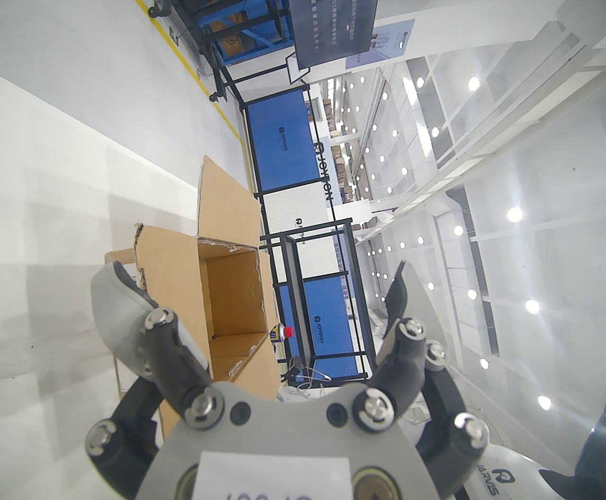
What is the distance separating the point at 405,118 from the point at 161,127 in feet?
15.848

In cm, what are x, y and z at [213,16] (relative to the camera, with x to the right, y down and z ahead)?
(-77.9, -242.7, 213.9)

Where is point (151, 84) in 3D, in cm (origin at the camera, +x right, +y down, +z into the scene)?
(-96.5, -118.8, 150.6)

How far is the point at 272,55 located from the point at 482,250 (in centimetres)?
466.3

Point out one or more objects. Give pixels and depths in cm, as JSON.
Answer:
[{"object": "box", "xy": [228, 293], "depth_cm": 61.7}]

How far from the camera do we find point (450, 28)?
255.2cm

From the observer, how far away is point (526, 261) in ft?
10.993

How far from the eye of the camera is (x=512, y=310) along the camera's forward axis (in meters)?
3.629

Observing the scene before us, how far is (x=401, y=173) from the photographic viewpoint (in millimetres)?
5127

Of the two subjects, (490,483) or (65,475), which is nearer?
(65,475)

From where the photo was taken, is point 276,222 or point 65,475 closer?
point 65,475

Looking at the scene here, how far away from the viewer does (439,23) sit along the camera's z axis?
97.91 inches

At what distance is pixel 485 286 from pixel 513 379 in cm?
169.6

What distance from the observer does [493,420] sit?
3.835 m

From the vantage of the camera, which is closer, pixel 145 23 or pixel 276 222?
pixel 145 23

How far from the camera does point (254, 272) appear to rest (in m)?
0.612

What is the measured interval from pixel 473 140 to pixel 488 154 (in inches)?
15.29

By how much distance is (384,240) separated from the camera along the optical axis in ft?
20.049
